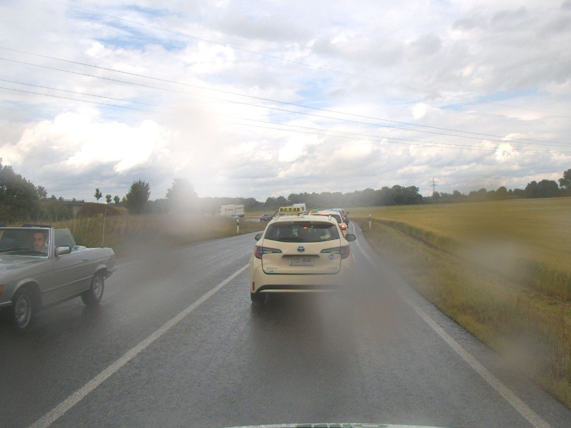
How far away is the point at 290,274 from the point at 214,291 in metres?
2.96

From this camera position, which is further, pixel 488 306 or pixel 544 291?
pixel 544 291

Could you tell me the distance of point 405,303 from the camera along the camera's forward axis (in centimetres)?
974

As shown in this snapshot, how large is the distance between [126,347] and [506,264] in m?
15.2

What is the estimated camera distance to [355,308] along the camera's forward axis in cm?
886

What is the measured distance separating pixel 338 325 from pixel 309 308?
111 centimetres

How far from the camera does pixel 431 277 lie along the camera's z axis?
12963 mm

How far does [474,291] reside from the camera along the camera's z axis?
1075 cm

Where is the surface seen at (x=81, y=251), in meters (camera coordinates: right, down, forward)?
(-3.12, 0.54, 8.98)

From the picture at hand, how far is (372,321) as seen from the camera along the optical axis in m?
8.55

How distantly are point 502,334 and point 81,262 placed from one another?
6.07 meters

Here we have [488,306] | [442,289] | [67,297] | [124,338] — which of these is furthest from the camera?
[442,289]

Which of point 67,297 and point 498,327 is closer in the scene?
point 498,327

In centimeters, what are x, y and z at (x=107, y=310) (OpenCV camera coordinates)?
(-280, 144, 920)

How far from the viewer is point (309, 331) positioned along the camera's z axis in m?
8.22

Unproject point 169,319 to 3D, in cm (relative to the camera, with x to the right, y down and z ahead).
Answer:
(-167, 145, 841)

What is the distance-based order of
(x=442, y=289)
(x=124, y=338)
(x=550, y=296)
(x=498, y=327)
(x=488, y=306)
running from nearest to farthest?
(x=124, y=338) → (x=498, y=327) → (x=488, y=306) → (x=442, y=289) → (x=550, y=296)

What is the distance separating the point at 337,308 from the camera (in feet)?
29.9

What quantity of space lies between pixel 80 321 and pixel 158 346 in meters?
1.91

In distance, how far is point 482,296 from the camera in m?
10.0

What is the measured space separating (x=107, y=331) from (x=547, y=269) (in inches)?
481

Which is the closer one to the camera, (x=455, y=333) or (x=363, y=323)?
(x=455, y=333)

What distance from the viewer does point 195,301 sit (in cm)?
1010
